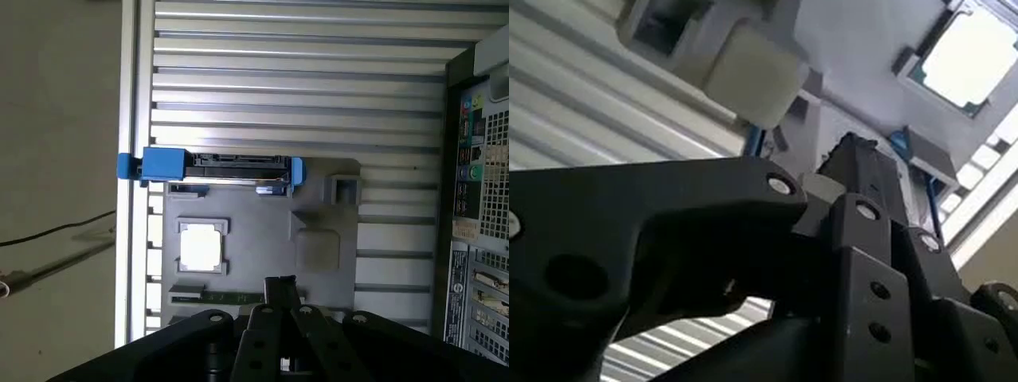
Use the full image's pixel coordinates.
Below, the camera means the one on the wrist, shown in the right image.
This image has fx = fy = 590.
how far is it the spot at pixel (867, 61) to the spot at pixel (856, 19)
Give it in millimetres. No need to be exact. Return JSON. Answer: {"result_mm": 24}
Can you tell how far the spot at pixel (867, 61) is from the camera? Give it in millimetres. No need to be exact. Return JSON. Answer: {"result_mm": 326}
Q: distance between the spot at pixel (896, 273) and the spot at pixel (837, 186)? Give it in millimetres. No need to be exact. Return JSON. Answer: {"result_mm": 40}
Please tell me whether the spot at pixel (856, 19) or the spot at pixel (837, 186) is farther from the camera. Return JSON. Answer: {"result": "spot at pixel (856, 19)"}
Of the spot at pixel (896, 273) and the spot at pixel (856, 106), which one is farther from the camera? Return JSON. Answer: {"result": "spot at pixel (856, 106)"}
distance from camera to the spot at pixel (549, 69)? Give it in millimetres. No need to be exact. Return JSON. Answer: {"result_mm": 360}
